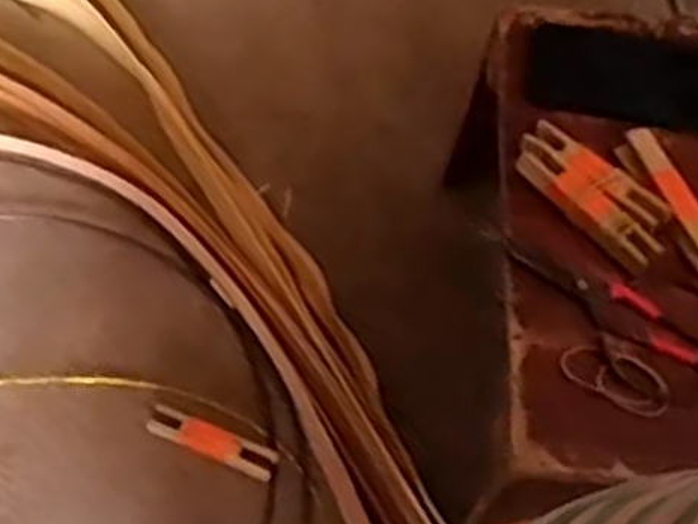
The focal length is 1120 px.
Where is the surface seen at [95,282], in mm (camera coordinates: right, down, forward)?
(-249, 20, 1084)

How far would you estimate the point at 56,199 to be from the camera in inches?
44.11

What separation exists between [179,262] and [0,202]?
0.191 metres

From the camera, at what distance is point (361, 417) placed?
1004mm

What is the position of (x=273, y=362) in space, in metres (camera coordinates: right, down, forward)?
(-0.072, 0.095, 1.056)

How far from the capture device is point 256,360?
1.061 metres

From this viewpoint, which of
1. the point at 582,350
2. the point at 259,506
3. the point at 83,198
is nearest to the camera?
the point at 582,350

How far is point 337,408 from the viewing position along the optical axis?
1.014 m

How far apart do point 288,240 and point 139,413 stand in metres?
0.225

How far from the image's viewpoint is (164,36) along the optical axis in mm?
1260

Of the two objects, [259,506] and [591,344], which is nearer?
[591,344]

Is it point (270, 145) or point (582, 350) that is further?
point (270, 145)

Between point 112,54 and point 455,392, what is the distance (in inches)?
20.78

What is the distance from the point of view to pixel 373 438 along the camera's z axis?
0.993 m

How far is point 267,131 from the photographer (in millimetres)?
1239

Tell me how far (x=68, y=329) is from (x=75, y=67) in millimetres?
335

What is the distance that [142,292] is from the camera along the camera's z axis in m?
1.085

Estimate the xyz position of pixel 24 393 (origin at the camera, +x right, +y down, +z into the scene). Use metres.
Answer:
(-0.302, 0.122, 1.016)

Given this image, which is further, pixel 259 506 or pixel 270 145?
pixel 270 145

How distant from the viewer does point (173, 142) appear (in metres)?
1.172

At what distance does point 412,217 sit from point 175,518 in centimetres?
42.1

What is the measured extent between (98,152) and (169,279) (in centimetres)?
15.6

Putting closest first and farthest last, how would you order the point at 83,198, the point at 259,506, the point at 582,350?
the point at 582,350 → the point at 259,506 → the point at 83,198
